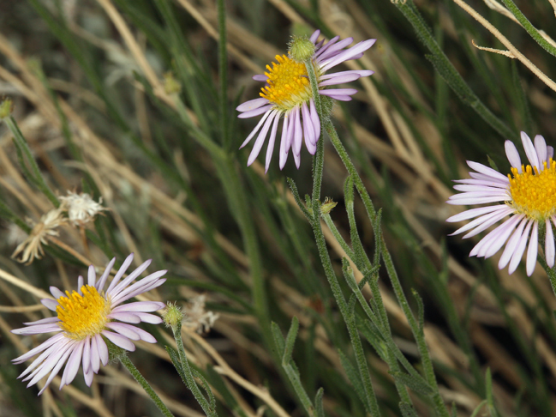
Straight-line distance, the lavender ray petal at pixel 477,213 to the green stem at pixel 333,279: 2.6 cm.
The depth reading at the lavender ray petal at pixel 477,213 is 17.5 cm.
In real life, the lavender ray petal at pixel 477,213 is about 1.1 cm long.
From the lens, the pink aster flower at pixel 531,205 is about 17.0 cm away.
